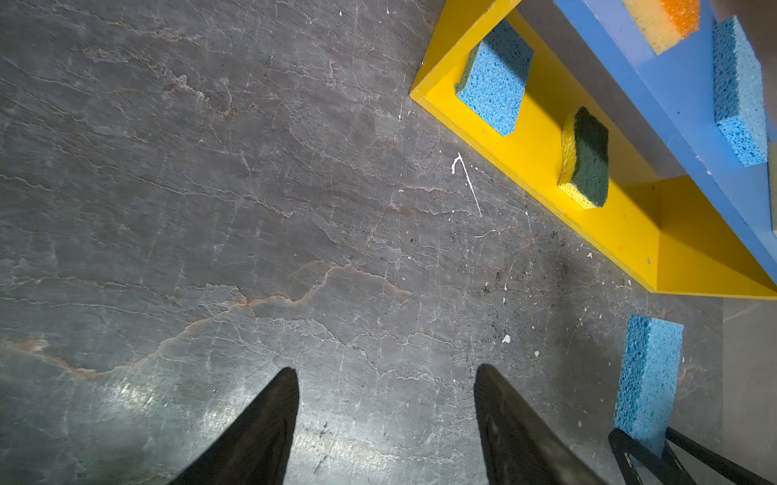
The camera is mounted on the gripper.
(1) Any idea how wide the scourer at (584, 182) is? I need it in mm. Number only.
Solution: 63
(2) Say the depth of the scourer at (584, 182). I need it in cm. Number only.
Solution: 34
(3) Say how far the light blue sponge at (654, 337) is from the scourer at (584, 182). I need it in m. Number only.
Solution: 0.18
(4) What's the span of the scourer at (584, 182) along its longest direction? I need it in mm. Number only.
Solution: 118
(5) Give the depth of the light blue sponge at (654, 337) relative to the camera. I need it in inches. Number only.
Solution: 9
